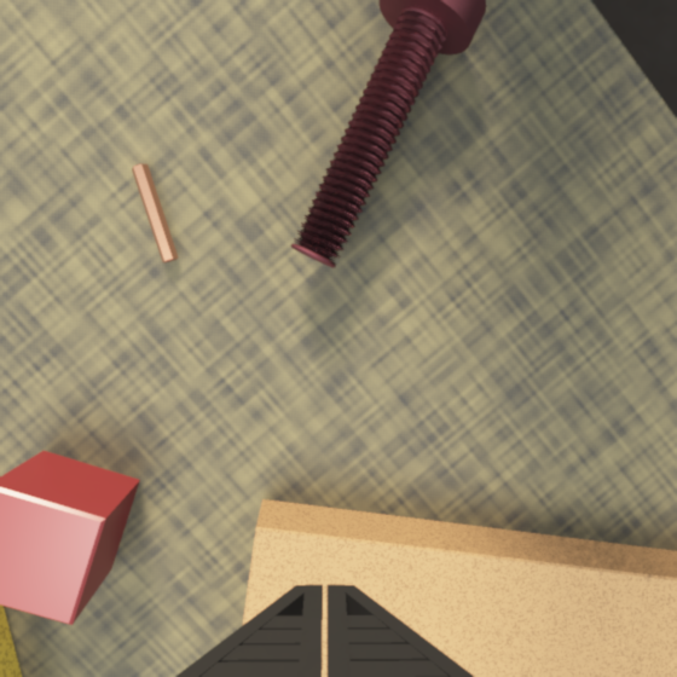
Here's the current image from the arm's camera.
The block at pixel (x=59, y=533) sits 14.4 cm from the gripper's fingertips.
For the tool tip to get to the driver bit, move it 6.8 cm left, 8.1 cm up and 14.0 cm forward.
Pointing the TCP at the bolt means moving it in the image up.
